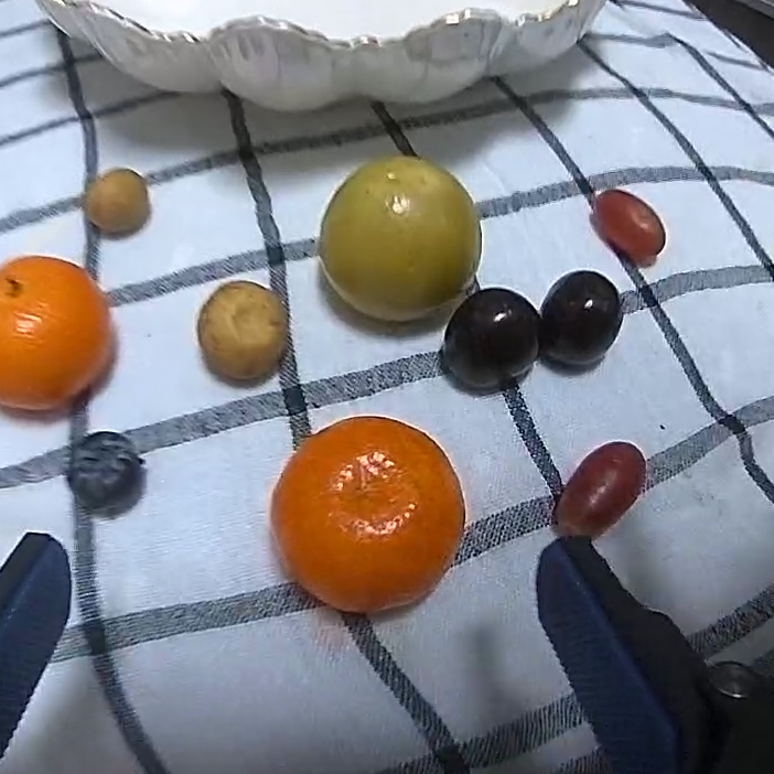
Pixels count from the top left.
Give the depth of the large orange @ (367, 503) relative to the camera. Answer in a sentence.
From the viewpoint of this photo, the large orange @ (367, 503) is 14.1 cm away.
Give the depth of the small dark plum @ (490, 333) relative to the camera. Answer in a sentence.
From the viewpoint of this photo, the small dark plum @ (490, 333) is 17.9 cm away.
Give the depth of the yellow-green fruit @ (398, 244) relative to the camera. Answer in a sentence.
From the viewpoint of this photo, the yellow-green fruit @ (398, 244) is 17.9 cm away.
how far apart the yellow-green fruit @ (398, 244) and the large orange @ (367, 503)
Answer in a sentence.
The vector from the yellow-green fruit @ (398, 244) to the large orange @ (367, 503) has a length of 7.3 cm.
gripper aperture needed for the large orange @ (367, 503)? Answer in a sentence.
The width across the large orange @ (367, 503) works out to 4.3 cm.
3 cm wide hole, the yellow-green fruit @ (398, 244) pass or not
No.
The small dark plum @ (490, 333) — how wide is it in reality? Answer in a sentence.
To fit around the small dark plum @ (490, 333), the fingers should spread 2.7 cm.
